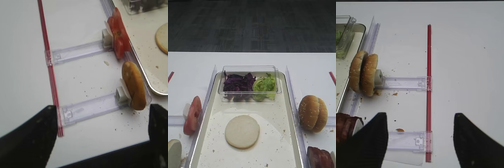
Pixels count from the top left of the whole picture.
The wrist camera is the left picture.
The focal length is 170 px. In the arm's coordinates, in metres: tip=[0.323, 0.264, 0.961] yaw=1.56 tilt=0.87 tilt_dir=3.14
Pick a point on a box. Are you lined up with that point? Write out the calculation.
Box: at (144, 5)
Spot straight below the gripper: (102, 149)
Offset right in the image ≈ 0.107 m
Offset up in the image ≈ 0.330 m
Image right, in the arm's axes = (cos(yaw), sin(yaw)) = (cos(1.56), sin(1.56)) = (0.011, 1.000)
Image up, in the arm's axes = (-sin(yaw), cos(yaw)) = (-1.000, 0.011)
Move = offset right · image right + offset up · image up = 0.107 · (0.011, 1.000) + 0.330 · (-1.000, 0.011) = (-0.329, 0.111) m
Target = tip + move = (0.323, 0.264) + (-0.329, 0.111) = (-0.006, 0.375) m
Distance to move = √((-0.329)² + 0.111²) = 0.347 m
Lined up (within 0.02 m)? 0.347 ≥ 0.02, so no
